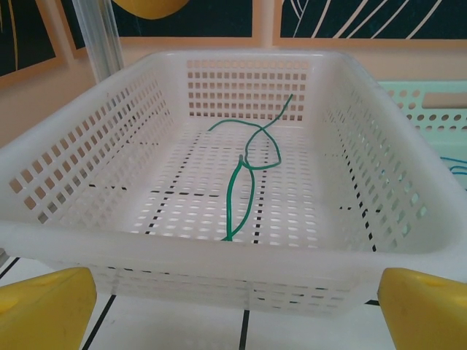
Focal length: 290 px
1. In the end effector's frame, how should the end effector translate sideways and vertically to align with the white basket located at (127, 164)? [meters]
The in-plane displacement from the gripper axis to the white basket located at (127, 164) amounts to 0.11 meters left and 0.05 meters down.
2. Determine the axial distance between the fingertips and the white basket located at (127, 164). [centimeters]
Looks like 20 centimeters.
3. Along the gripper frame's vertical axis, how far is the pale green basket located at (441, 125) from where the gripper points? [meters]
The TCP, moving up or down in the end effector's frame to center on the pale green basket located at (441, 125), needs to go 0.03 meters down.
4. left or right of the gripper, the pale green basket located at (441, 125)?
The pale green basket located at (441, 125)? right.
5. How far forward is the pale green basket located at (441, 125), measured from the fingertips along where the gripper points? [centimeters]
The pale green basket located at (441, 125) is 28 centimeters ahead.
